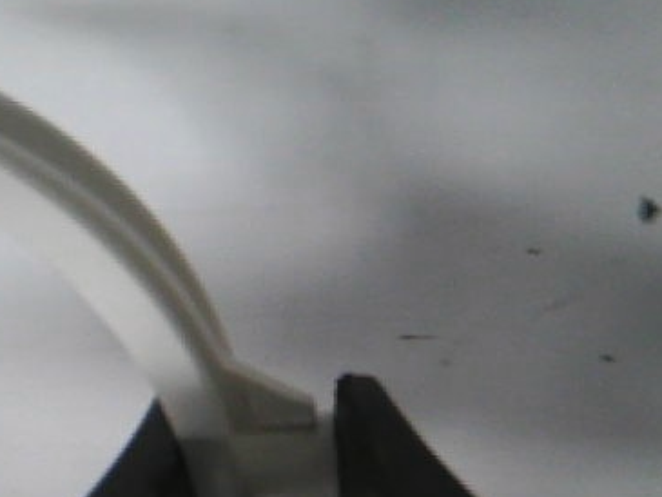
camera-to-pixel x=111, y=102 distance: 18 centimeters.
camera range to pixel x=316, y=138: 18 centimeters.
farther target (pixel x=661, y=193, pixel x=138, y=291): Pixel x=661, y=193.
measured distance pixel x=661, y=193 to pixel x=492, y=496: 8 centimeters.
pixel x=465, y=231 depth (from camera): 19 centimeters.
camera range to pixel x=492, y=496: 21 centimeters.
